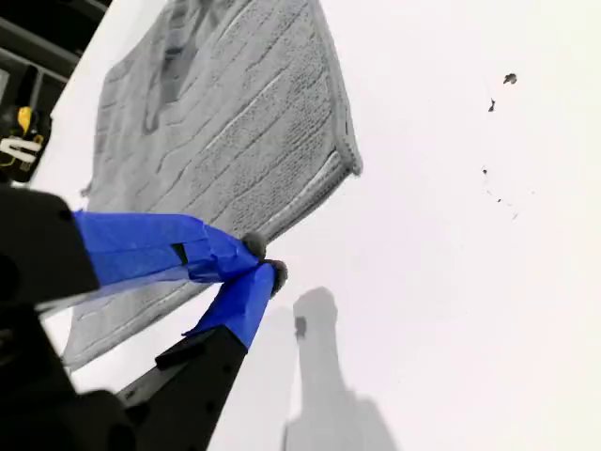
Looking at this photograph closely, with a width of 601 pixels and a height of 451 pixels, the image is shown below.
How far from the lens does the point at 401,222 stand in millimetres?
135

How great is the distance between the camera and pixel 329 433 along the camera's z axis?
13.2 centimetres

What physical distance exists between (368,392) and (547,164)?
0.080 m

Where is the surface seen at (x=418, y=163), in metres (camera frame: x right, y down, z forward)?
(0.037, -0.020, 0.136)

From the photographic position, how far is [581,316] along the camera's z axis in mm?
96

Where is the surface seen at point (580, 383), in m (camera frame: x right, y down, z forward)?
(0.061, 0.035, 0.093)

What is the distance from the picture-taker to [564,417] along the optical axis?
93mm

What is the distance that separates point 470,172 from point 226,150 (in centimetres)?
13.2

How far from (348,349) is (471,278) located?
4.5 centimetres

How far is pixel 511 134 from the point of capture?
0.118m

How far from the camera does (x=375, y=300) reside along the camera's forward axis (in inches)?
5.27

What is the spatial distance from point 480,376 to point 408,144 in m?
0.074

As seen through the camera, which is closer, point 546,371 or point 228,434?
point 546,371

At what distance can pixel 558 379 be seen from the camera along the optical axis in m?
0.096

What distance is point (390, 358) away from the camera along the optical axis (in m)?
0.125

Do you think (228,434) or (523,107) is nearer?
(523,107)

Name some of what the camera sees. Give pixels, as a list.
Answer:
- towel [225,121]
